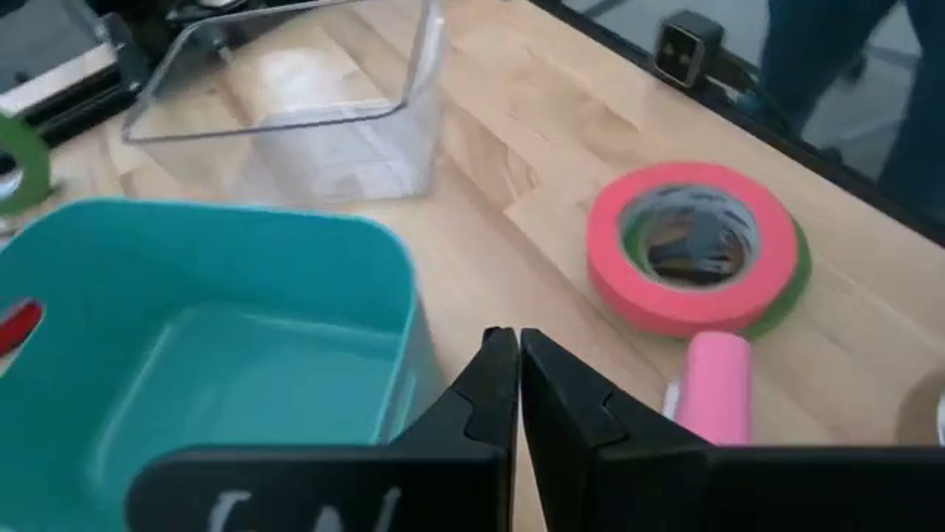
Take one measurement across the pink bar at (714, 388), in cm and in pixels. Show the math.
True size: about 2.9 cm
Opposite edges: (681, 388), (750, 388)
Size in the image = 750 - 681 = 69 px
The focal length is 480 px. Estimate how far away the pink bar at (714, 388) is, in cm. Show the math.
Distance = focal length * true size / size in the image = 480 * 2.9 / 69 = 20.2 cm
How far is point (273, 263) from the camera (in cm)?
30.7
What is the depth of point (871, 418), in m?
0.263
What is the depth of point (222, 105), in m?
0.538
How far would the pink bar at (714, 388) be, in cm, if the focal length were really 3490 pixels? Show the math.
Distance = focal length * true size / size in the image = 3490 * 2.9 / 69 = 146.7 cm
